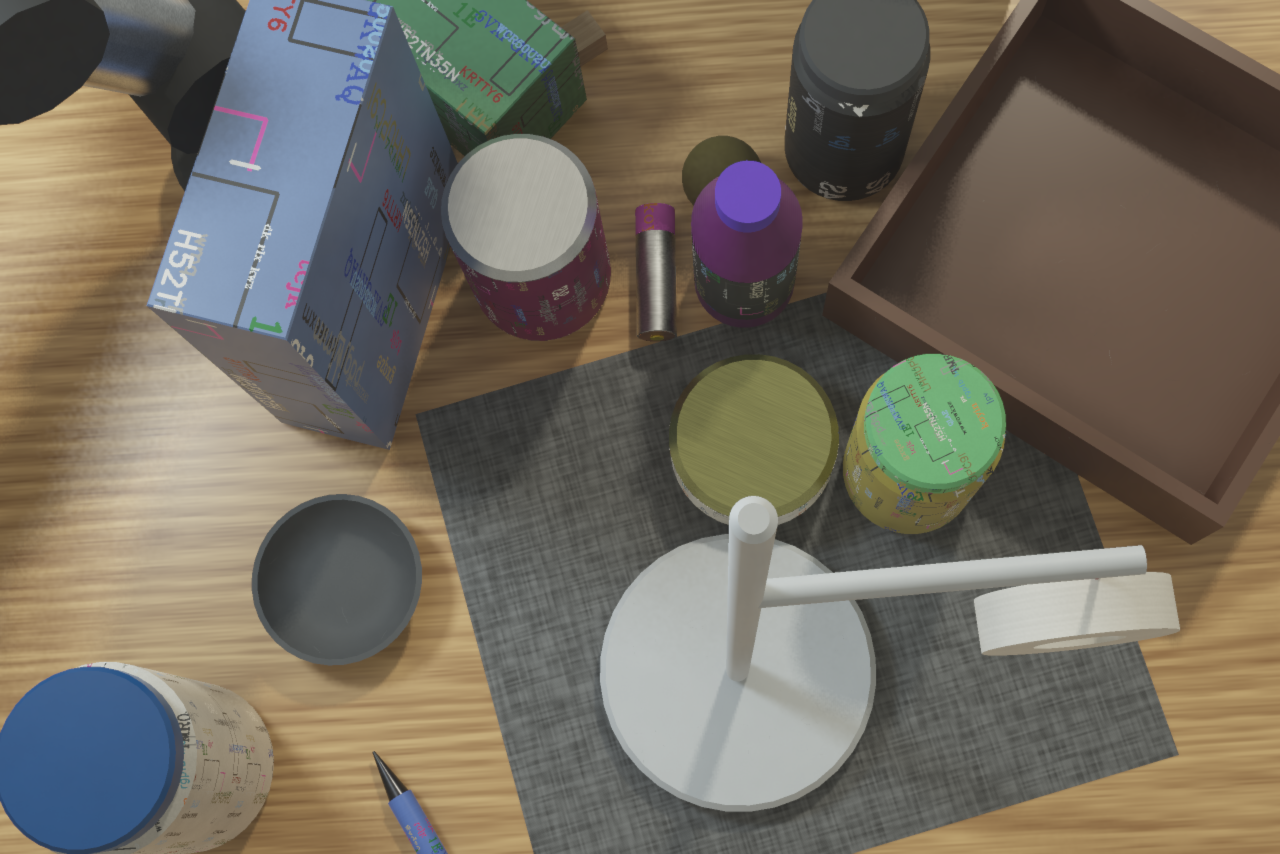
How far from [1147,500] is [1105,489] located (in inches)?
1.14

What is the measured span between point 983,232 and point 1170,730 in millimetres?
271

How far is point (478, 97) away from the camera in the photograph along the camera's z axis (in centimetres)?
83.1

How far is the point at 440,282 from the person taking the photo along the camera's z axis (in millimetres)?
891

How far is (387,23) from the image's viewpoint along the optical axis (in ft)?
2.277

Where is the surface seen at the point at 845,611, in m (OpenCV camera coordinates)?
(0.102, 0.092, 0.827)

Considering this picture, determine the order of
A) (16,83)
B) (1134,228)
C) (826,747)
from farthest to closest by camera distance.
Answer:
(1134,228)
(826,747)
(16,83)

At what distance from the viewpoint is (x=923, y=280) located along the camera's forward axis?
2.868 feet

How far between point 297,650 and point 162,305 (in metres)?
0.227

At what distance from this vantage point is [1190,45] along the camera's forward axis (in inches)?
33.22

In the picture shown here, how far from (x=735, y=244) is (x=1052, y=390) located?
0.652 ft

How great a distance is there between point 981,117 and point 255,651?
1.557ft

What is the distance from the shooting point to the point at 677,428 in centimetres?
83.0

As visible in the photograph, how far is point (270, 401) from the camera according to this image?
82.0 cm

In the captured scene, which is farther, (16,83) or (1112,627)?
(16,83)

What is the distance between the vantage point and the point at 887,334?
2.745 ft

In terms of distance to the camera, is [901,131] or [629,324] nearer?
[901,131]

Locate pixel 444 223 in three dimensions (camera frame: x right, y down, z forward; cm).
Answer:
(-9.2, -9.6, 78.4)

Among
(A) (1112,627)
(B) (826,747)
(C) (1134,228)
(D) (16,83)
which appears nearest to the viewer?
(A) (1112,627)

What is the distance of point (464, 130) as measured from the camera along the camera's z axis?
85.3cm

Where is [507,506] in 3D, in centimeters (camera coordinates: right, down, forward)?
(-6.9, 4.1, 86.1)

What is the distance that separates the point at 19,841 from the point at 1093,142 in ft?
2.173

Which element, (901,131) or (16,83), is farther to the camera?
(901,131)
